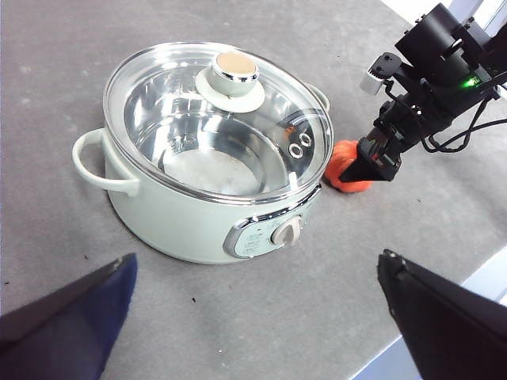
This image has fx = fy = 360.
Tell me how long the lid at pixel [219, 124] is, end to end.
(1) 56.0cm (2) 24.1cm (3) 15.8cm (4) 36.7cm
2
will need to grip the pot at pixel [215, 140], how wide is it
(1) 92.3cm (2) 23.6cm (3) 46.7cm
2
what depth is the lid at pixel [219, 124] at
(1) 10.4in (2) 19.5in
2
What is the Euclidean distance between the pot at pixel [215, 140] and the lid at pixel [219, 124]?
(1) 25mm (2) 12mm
1
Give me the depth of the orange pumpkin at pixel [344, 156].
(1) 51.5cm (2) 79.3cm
1
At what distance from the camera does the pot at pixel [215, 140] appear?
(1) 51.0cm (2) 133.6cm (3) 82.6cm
1
